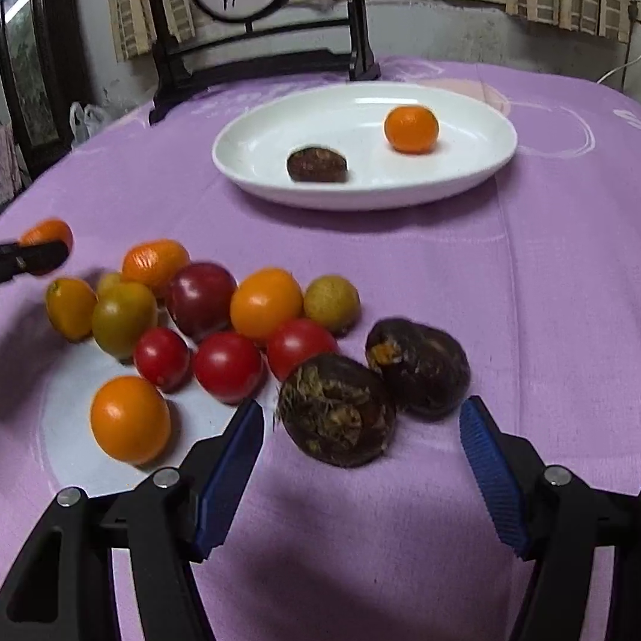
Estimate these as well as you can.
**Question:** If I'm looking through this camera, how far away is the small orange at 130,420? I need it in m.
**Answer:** Estimated at 0.119 metres.

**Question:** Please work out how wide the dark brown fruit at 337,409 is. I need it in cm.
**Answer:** Maybe 4.3 centimetres.

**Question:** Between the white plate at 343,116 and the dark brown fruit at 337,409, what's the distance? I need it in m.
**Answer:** Just about 0.330 metres.

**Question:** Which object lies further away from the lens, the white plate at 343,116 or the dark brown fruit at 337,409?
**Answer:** The white plate is further away.

